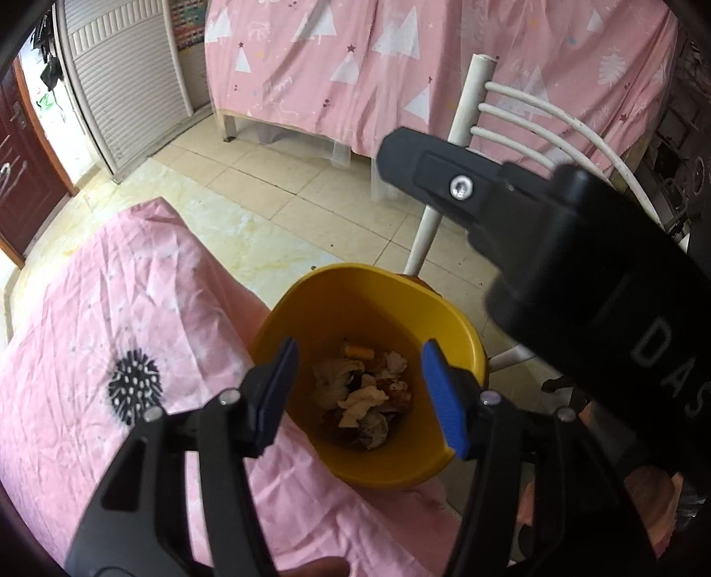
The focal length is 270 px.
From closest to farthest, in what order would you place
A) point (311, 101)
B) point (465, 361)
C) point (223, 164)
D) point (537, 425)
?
point (537, 425)
point (465, 361)
point (311, 101)
point (223, 164)

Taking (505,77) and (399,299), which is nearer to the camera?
(399,299)

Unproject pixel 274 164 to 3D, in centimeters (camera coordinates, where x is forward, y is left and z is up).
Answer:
(134.7, 46.2, 63.6)

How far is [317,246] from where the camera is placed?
1105 millimetres

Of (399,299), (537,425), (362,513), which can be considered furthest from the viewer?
(399,299)

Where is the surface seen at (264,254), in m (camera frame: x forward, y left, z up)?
(1.070, 0.388, 0.107)

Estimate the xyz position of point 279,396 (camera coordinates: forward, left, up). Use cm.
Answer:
(8.7, 2.8, -4.0)

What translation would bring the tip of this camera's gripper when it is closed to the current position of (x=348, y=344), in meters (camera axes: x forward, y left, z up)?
(0.285, 0.017, -0.064)

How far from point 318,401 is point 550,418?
39.1 cm

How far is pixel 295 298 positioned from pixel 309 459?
188mm

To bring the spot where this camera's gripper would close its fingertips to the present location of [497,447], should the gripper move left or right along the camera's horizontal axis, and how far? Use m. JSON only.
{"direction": "right", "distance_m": 0.036}

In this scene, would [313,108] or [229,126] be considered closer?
[313,108]

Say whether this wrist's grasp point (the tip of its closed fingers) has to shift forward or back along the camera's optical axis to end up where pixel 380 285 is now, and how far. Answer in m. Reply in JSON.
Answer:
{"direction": "forward", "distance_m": 0.182}

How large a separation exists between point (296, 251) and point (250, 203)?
380 mm

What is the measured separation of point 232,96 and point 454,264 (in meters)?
1.43

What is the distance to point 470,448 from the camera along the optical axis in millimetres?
63

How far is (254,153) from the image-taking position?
1.40m

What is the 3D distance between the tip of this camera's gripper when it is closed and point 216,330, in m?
0.09

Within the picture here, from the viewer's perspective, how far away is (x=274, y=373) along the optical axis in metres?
0.09

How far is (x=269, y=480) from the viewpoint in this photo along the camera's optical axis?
105 millimetres

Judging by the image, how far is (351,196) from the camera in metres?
1.25

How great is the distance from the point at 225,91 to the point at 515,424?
1705 millimetres

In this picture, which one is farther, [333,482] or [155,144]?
[155,144]

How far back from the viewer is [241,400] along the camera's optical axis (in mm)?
74

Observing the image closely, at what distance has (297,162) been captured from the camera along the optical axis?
135.9cm

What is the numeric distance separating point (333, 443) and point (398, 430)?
0.332 ft

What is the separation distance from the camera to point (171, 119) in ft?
4.58
